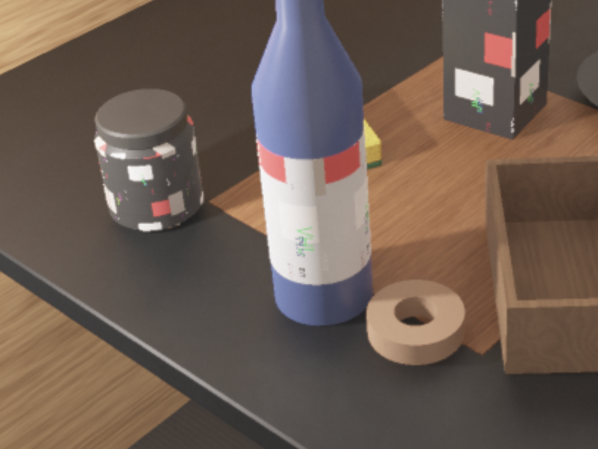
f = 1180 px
Query: Tell which is farther away: the bottle seen at [311, 146] or the jar seen at [149, 159].
Result: The jar
Query: Tell which is farther away: the surface at [429, 314] or the surface at [476, 37].
Result: The surface at [476, 37]
Query: Need depth of the bin seen at [578, 255] from the camera.
Result: 0.927 m
Query: Estimate how far the bottle seen at [311, 146] lies from the jar seen at [149, 159] in the physical scene.
Result: 0.204 m
Query: Along the viewing direction, how far away is the surface at [352, 255]?
Result: 0.861 m
Query: What's the depth to the surface at [122, 147]?
Result: 0.951 m
Query: What distance is there between the surface at [352, 255] and the surface at [560, 261]?
Result: 0.177 m
Query: distance from camera to the surface at [560, 261]?
Result: 0.923 m
